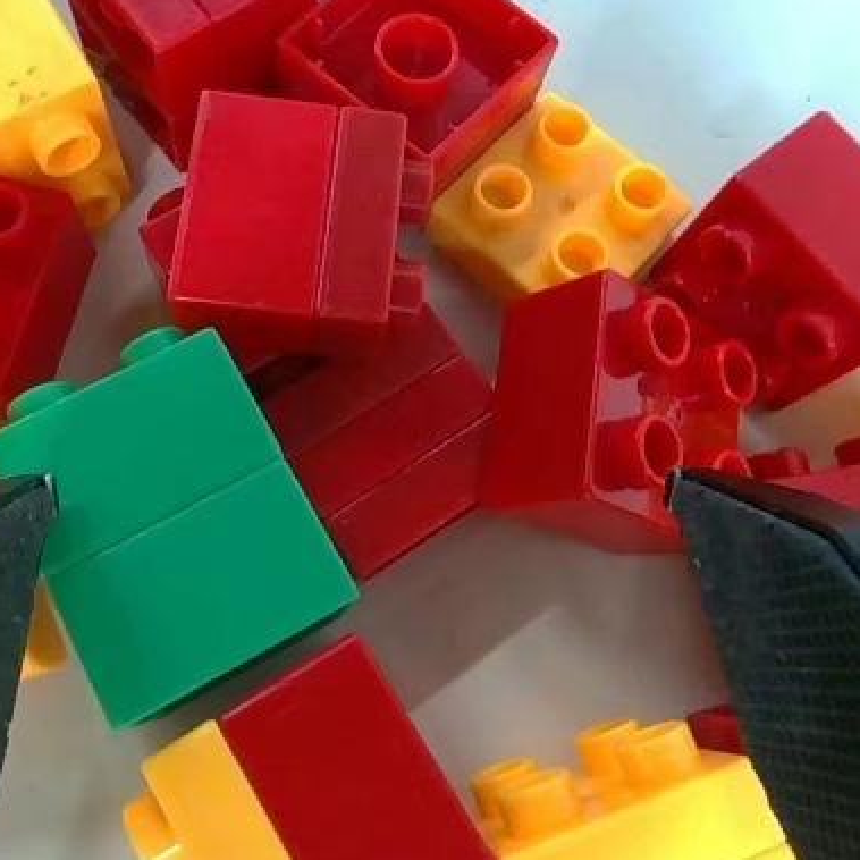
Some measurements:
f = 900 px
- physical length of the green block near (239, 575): 31 mm
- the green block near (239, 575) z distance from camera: 102 mm
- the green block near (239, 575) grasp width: 19 mm
